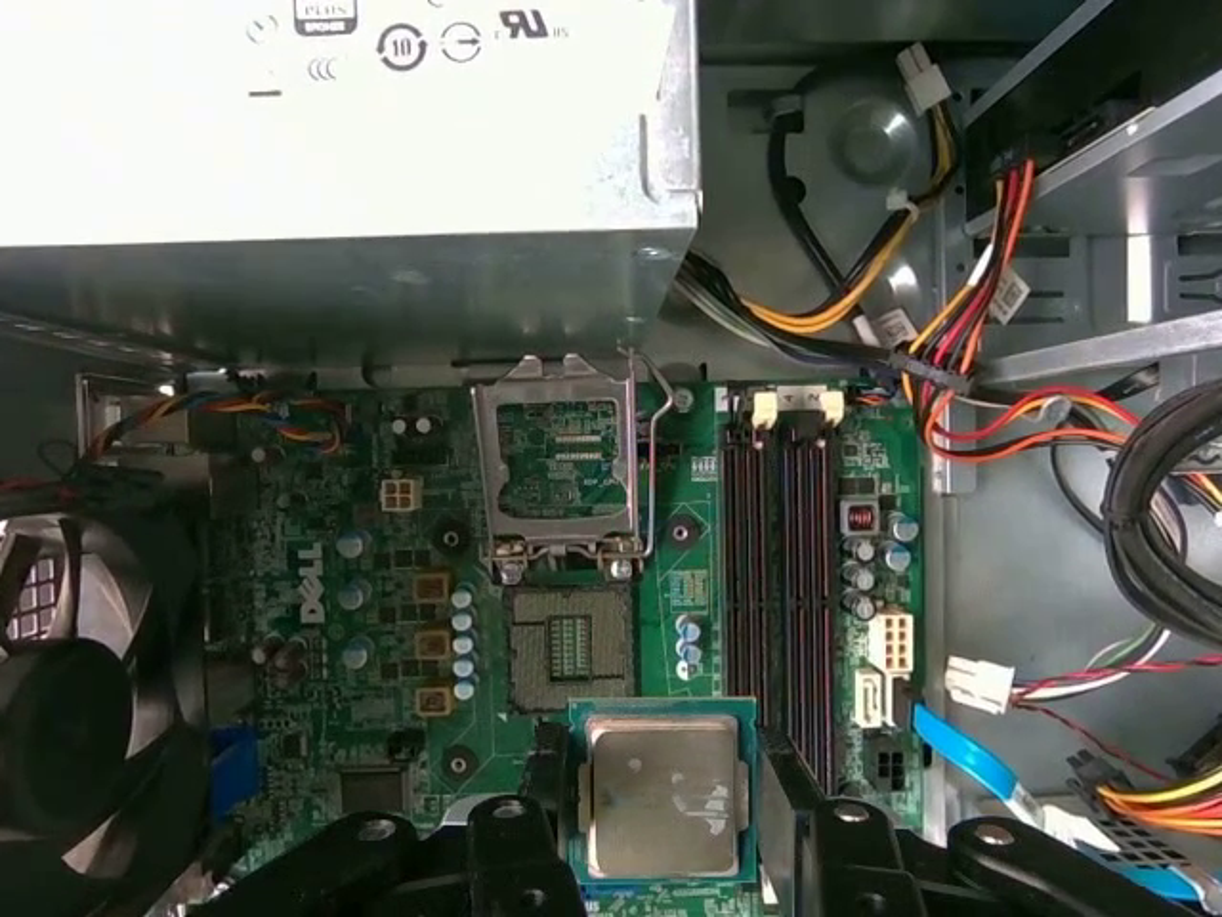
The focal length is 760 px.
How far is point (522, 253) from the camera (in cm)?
11.6
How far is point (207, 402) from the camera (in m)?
0.185
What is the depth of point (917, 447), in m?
0.248
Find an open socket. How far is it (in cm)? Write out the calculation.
Pixel: (568, 652)
Edge pixels: (511, 651), (634, 644)
Span in pixels = √((634 - 511)² + (651 - 644)²) = 123 px
Real span ≈ 4.0 cm
Depth = focal length × real span / span in pixels = 760 × 4.0 / 123 = 24.7 cm
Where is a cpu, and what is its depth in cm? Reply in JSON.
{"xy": [663, 791], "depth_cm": 14.7}
